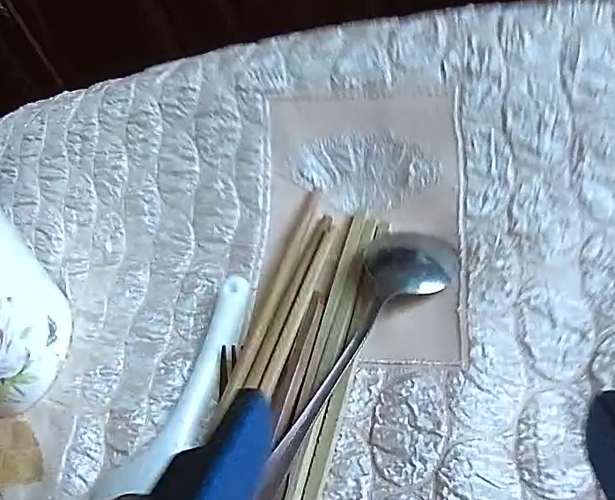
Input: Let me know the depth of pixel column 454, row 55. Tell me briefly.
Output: The camera sees pixel column 454, row 55 at a depth of 0.246 m.
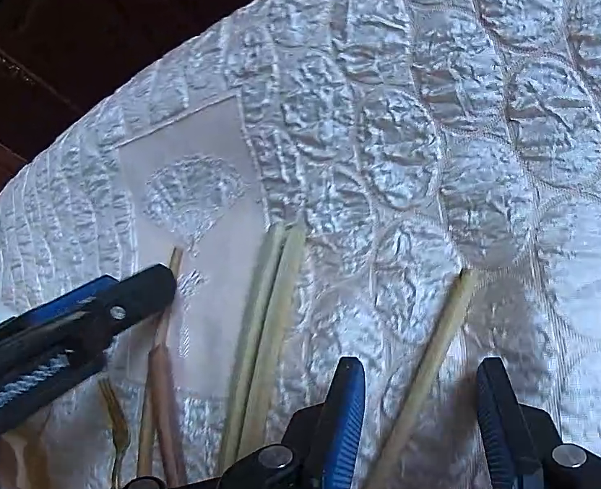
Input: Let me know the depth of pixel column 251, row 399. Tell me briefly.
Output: The camera sees pixel column 251, row 399 at a depth of 0.165 m.
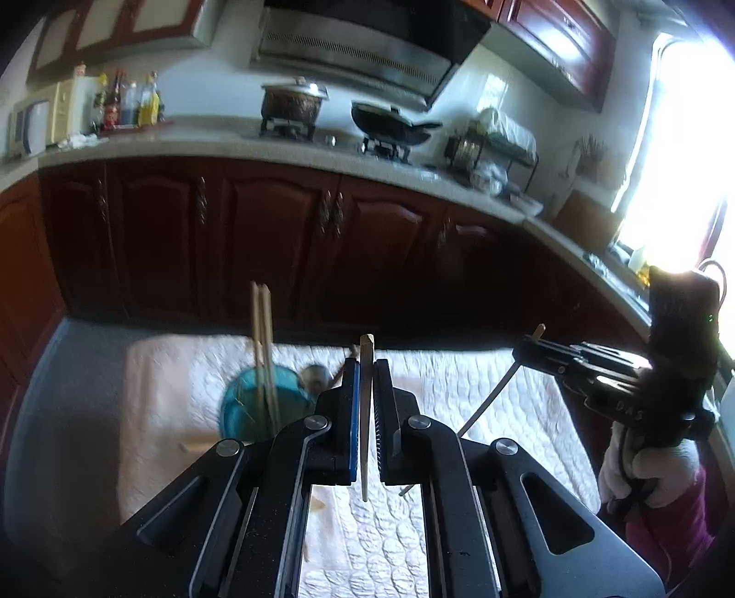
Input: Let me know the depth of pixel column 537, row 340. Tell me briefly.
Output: The camera sees pixel column 537, row 340 at a depth of 0.171 m.
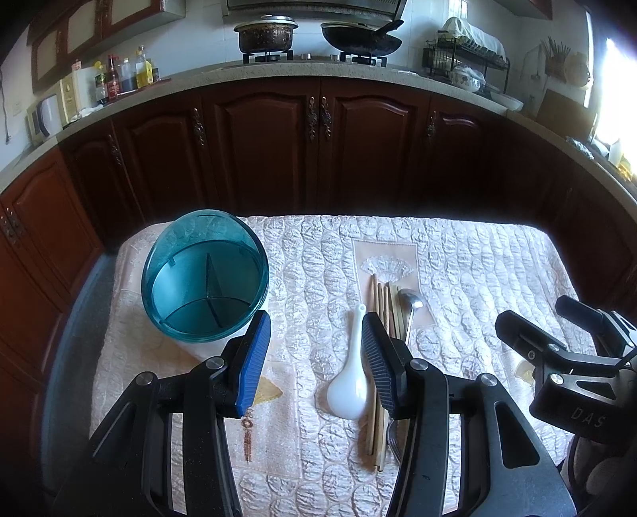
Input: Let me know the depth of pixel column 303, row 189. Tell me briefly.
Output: The camera sees pixel column 303, row 189 at a depth of 0.931 m.
